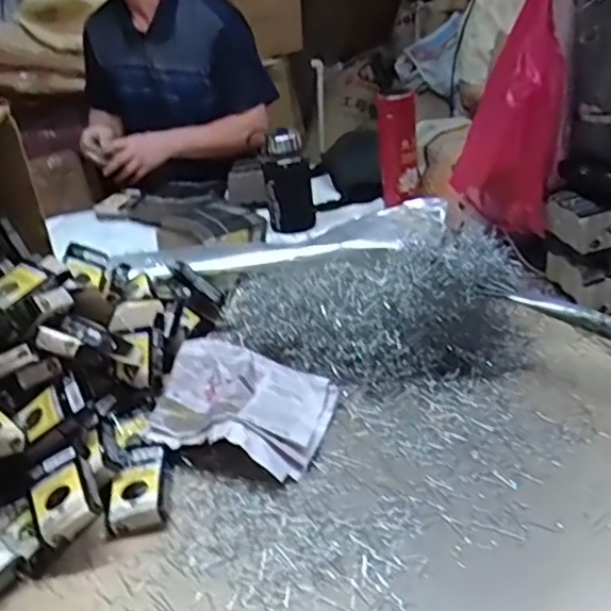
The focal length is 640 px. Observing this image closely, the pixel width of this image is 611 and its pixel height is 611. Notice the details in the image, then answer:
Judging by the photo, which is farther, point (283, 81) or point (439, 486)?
point (283, 81)

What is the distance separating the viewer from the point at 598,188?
80.1 cm

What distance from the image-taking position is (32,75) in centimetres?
214.2

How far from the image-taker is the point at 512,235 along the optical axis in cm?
88.8

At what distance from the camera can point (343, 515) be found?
0.589 m

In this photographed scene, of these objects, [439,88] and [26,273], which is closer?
[26,273]

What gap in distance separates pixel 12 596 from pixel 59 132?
193.8cm

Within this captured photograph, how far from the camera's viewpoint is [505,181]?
84.2 cm

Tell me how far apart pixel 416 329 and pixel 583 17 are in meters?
0.444

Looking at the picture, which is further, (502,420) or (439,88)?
(439,88)

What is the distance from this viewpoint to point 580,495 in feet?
1.897

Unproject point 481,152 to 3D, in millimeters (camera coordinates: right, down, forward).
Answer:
(242, -210, 885)

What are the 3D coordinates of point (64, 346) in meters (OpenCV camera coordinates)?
(-0.255, 0.043, 0.680)

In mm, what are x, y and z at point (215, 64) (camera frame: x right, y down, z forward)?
(-195, -523, 1396)

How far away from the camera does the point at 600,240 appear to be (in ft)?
2.496

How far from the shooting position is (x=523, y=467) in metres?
0.616

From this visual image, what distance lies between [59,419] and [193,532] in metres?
0.175

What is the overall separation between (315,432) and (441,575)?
0.651ft

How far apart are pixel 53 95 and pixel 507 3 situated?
1.389m

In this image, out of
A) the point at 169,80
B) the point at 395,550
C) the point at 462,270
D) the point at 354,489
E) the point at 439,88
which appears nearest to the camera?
the point at 395,550

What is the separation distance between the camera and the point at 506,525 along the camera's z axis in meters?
0.561

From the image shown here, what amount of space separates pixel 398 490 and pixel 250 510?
14.1 cm

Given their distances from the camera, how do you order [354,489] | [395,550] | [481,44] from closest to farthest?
[395,550] → [354,489] → [481,44]
